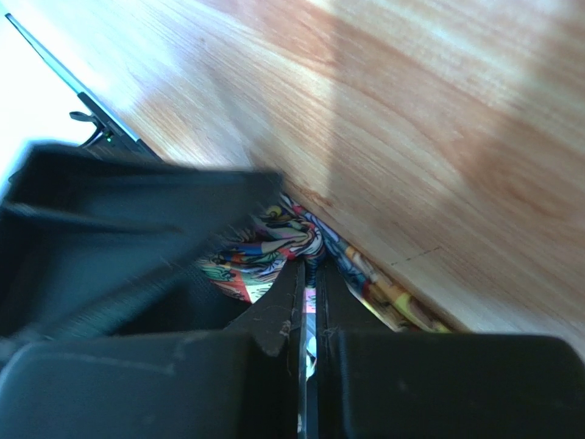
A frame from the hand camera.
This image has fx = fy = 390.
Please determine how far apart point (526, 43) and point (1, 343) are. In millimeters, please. As the crow flies, point (526, 43) to point (1, 343) is 125 mm.
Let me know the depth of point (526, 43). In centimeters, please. The depth of point (526, 43) is 3.8 cm.
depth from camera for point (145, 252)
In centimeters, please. Point (145, 252) sits 11.7 cm from the camera.
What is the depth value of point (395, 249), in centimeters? In camera coordinates, point (395, 249) has a depth of 10.4 cm.
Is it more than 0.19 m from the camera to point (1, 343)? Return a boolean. False
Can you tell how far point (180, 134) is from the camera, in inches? Point (180, 134) has a depth from the camera of 8.9 in.
